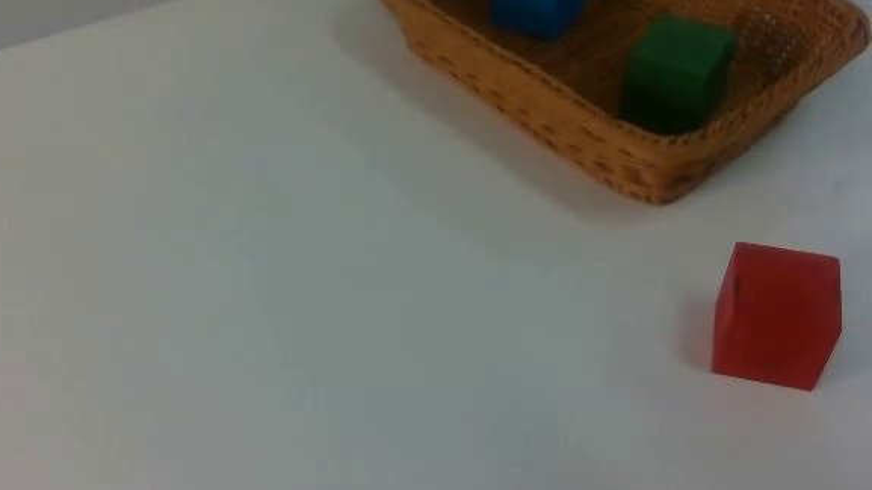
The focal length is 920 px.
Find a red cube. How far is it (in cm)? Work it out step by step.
Pixel: (777, 315)
Edges: (767, 383), (789, 249)
Span in the image = √((789 - 767)² + (383 - 249)²) = 136 px
Actual span ≈ 6.8 cm
Depth = focal length · actual span / span in the image = 920 · 6.8 / 136 = 46.0 cm
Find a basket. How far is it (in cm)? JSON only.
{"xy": [510, 86], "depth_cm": 56.7}
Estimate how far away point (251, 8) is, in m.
0.715
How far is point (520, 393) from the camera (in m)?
0.475
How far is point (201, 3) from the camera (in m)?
0.723
